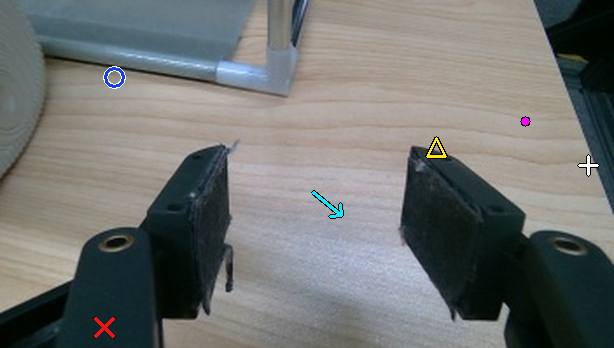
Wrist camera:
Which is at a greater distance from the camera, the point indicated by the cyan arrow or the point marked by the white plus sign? The point marked by the white plus sign.
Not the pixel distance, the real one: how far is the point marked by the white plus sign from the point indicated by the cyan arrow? Straight line: 11.5 centimeters.
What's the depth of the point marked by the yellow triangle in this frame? Around 17.3 centimeters.
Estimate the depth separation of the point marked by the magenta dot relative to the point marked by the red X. Just about 13.7 centimeters.
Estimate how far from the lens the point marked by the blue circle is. Close to 18.1 centimeters.
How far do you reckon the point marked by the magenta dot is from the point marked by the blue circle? Straight line: 20.1 centimeters.
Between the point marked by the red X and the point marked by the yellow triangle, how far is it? I'd say 15.3 centimeters.
